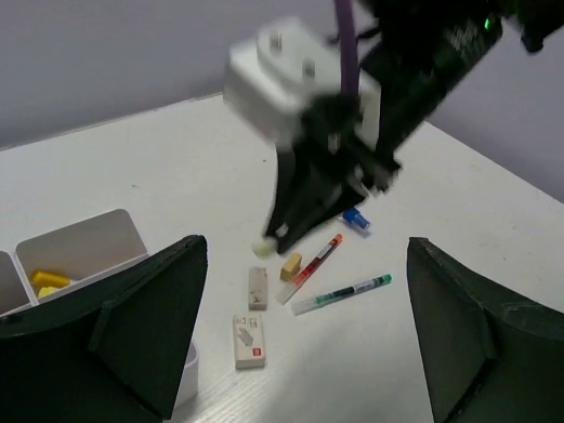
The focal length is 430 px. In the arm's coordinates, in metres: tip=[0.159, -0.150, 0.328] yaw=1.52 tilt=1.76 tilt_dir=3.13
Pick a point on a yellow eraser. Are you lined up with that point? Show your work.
Yellow eraser: at (290, 268)
Going straight down, the gripper lands: below the image
Offset right in the image ≈ 0.022 m
Offset up in the image ≈ 0.244 m
Image right, in the arm's axes = (cos(yaw), sin(yaw)) = (cos(1.52), sin(1.52)) = (0.051, 0.999)
Image up, in the arm's axes = (-sin(yaw), cos(yaw)) = (-0.999, 0.051)
Move = offset right × image right + offset up × image up = 0.022 × (0.051, 0.999) + 0.244 × (-0.999, 0.051) = (-0.243, 0.034) m
Target = tip + move = (0.159, -0.150) + (-0.243, 0.034) = (-0.084, -0.116) m
Length of the move = √((-0.243)² + 0.034²) = 0.245 m
Lined up (within 0.02 m)? 0.245 ≥ 0.02, so no
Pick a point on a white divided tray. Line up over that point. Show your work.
White divided tray: at (88, 250)
Going straight down, the gripper lands: below the image
Offset right in the image ≈ -0.179 m
Offset up in the image ≈ 0.169 m
Image right, in the arm's axes = (cos(yaw), sin(yaw)) = (cos(1.52), sin(1.52)) = (0.051, 0.999)
Image up, in the arm's axes = (-sin(yaw), cos(yaw)) = (-0.999, 0.051)
Move = offset right × image right + offset up × image up = -0.179 × (0.051, 0.999) + 0.169 × (-0.999, 0.051) = (-0.178, -0.170) m
Target = tip + move = (0.159, -0.150) + (-0.178, -0.170) = (-0.019, -0.320) m
Length of the move = √((-0.178)² + (-0.170)²) = 0.246 m
Lined up to begin with (within 0.02 m)? 0.246 ≥ 0.02, so no
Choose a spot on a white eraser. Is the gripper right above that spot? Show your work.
White eraser: at (249, 345)
Going straight down, the gripper lands: below the image
Offset right in the image ≈ -0.014 m
Offset up in the image ≈ 0.139 m
Image right, in the arm's axes = (cos(yaw), sin(yaw)) = (cos(1.52), sin(1.52)) = (0.051, 0.999)
Image up, in the arm's axes = (-sin(yaw), cos(yaw)) = (-0.999, 0.051)
Move = offset right × image right + offset up × image up = -0.014 × (0.051, 0.999) + 0.139 × (-0.999, 0.051) = (-0.140, -0.007) m
Target = tip + move = (0.159, -0.150) + (-0.140, -0.007) = (0.019, -0.157) m
Length of the move = √((-0.140)² + (-0.007)²) = 0.140 m
Lined up (within 0.02 m)? 0.140 ≥ 0.02, so no
